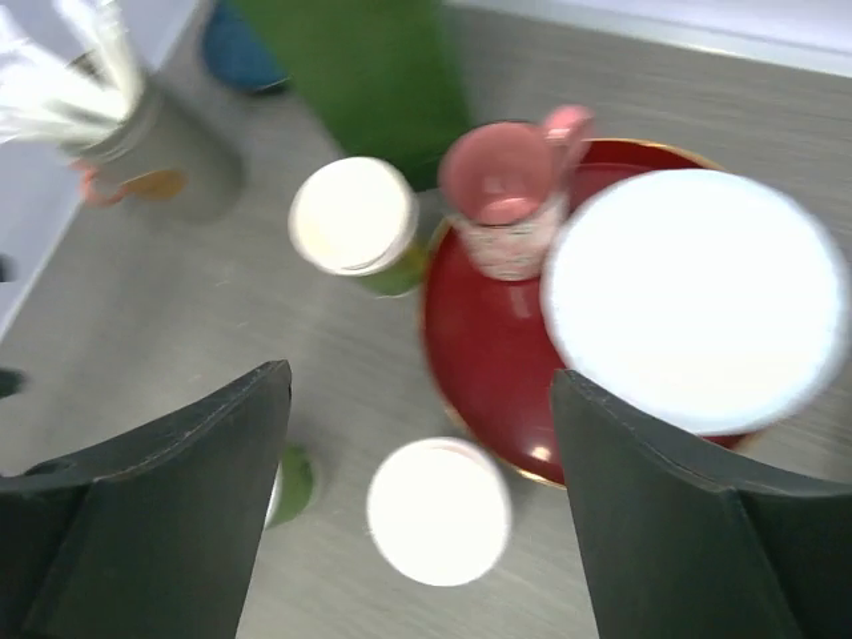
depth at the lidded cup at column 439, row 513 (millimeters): 321
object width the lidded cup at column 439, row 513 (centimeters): 9.3
